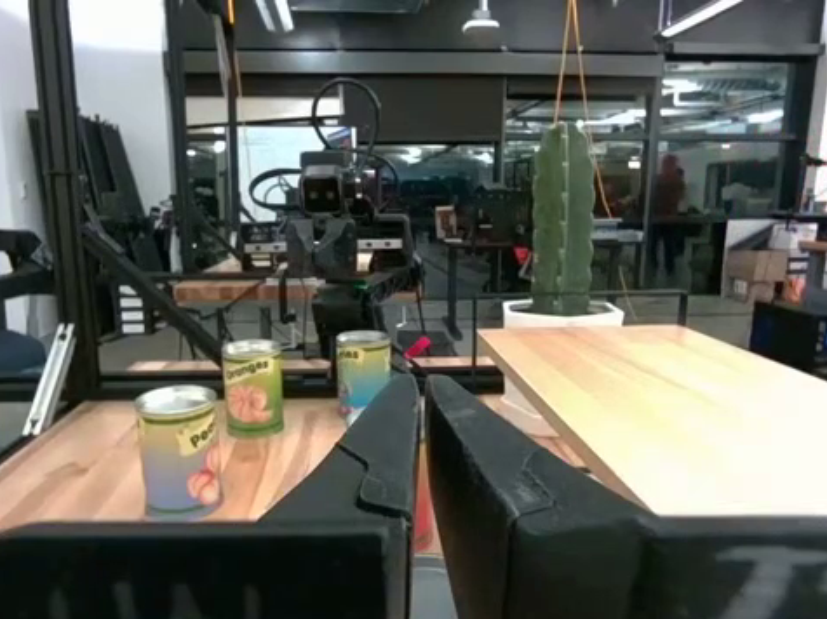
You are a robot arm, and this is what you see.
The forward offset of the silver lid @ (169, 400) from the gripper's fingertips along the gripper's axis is 324 millimeters.
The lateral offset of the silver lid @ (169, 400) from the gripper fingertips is 186 millimeters left.
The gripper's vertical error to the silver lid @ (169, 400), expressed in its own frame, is 181 millimeters down.
